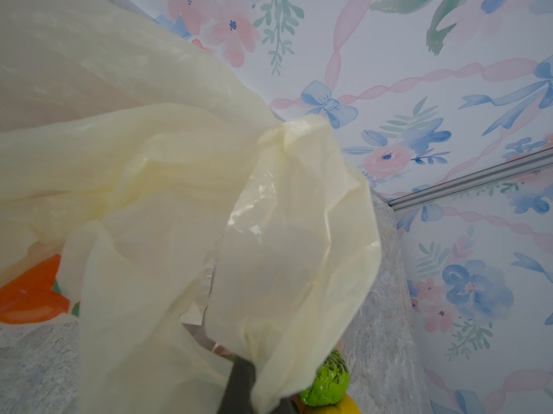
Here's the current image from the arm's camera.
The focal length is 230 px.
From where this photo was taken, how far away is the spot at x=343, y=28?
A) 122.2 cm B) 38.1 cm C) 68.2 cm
B

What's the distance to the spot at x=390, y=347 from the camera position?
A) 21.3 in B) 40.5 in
A

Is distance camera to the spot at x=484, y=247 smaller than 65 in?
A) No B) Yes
B

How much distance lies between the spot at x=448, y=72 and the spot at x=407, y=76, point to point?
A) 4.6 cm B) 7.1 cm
B

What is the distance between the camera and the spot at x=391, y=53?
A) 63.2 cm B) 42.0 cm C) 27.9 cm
B

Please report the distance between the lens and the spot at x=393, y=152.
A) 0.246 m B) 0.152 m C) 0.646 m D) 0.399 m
C

